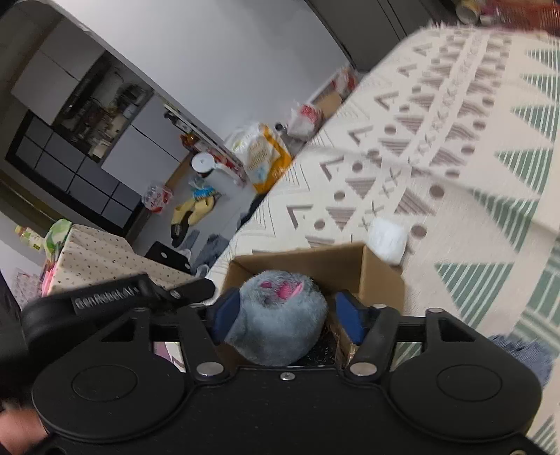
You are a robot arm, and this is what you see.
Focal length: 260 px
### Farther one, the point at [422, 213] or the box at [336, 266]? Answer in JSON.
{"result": "point at [422, 213]"}

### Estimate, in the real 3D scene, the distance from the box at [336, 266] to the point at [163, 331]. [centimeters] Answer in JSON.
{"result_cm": 16.6}

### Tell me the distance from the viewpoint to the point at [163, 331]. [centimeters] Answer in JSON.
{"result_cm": 7.9}

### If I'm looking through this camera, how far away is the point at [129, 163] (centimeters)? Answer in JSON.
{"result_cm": 206.8}

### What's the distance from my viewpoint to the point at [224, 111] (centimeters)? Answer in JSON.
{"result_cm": 119.1}

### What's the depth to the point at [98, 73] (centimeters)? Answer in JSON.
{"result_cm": 171.7}

